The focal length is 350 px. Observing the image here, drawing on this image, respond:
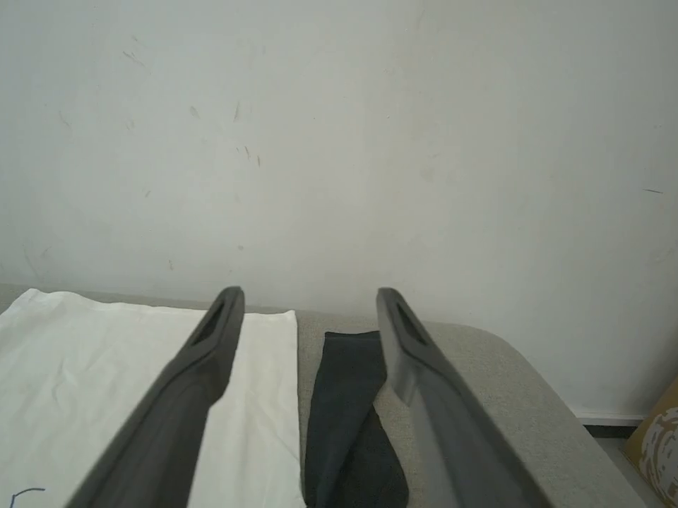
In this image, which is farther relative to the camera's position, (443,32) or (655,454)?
(655,454)

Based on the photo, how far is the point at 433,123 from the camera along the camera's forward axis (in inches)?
20.51

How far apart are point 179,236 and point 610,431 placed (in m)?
1.036

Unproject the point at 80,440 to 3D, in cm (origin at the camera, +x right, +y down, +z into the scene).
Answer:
(-20.6, 14.9, 25.6)

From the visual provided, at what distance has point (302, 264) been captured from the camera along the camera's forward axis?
60.8 cm

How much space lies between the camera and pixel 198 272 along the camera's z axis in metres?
0.602

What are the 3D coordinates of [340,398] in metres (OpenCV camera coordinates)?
(0.000, 0.139, 0.334)

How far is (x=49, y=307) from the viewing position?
39.2 centimetres

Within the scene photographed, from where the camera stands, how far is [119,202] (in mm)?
537

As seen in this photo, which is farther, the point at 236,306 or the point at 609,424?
the point at 609,424

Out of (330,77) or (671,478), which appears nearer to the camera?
(330,77)

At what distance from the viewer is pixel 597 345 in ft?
2.410

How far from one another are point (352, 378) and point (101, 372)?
0.251 m

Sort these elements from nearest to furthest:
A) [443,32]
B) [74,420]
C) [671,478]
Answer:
[74,420] → [443,32] → [671,478]

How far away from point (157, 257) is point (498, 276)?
0.606 metres

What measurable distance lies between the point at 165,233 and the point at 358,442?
0.454 metres

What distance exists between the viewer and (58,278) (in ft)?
1.940

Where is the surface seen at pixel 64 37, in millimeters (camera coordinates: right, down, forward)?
(-377, -299, 432)

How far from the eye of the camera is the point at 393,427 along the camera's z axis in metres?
0.333

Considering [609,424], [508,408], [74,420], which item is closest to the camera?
[74,420]

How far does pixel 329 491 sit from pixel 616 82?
64.3cm

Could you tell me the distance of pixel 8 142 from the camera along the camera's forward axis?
1.588 ft

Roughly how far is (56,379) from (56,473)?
0.344 feet
